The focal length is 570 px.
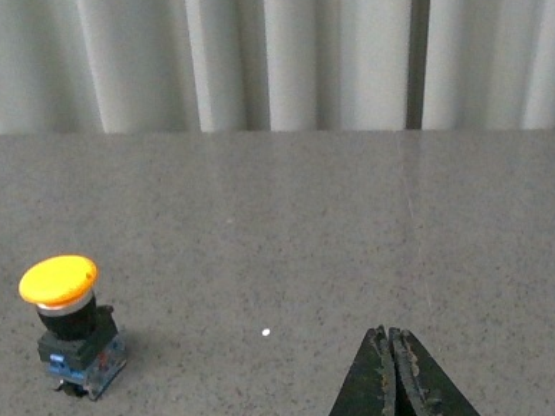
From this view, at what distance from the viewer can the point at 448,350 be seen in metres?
0.355

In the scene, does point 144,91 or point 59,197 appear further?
point 144,91

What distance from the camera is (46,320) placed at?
0.312m

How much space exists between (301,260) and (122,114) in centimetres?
36.0

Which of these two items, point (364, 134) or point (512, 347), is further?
point (364, 134)

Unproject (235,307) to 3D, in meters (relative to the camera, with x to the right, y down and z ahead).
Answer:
(-0.028, 0.070, 0.401)

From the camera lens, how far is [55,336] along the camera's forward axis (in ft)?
1.061

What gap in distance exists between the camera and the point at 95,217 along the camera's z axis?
1.712 feet

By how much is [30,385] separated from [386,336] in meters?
0.316

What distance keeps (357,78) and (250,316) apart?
0.375 m

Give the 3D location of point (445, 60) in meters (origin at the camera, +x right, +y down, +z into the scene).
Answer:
(0.191, -0.167, 0.638)

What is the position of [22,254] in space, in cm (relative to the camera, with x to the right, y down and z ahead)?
(-20.5, 3.8, 47.4)

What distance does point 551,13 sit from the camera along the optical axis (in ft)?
1.969

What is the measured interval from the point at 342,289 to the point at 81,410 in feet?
0.616

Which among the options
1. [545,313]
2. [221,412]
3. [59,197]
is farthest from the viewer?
[59,197]

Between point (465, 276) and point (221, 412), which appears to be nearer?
point (221, 412)

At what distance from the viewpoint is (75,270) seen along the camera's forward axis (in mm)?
316

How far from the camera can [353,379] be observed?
81mm

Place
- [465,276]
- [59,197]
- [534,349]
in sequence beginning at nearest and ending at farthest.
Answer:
[534,349]
[465,276]
[59,197]

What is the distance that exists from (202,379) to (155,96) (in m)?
0.449

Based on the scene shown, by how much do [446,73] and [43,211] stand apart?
1.472ft

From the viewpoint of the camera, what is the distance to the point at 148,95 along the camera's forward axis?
2.320 feet

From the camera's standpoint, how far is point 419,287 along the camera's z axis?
16.18 inches
